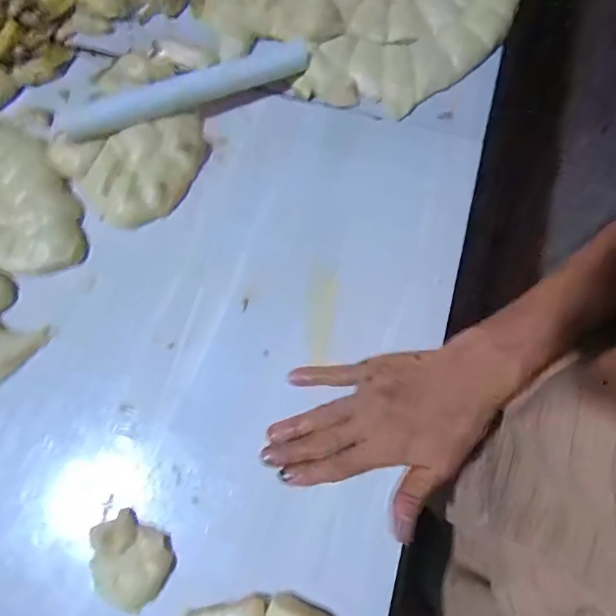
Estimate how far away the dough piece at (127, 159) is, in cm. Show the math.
Endpoints: (56, 168), (174, 64)
Real size ≈ 14.6 cm
Size in the image = √((174 - 56)² + (168 - 64)²) = 157 px
Focal length ≈ 460 px
Distance from the camera = focal length · real size / size in the image = 460 · 14.6 / 157 = 42.8 cm
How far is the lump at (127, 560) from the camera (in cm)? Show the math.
Endpoints: (132, 508), (132, 614)
Real size ≈ 7.4 cm
Size in the image = 614 - 508 = 106 px
Distance from the camera = focal length · real size / size in the image = 460 · 7.4 / 106 = 32.1 cm
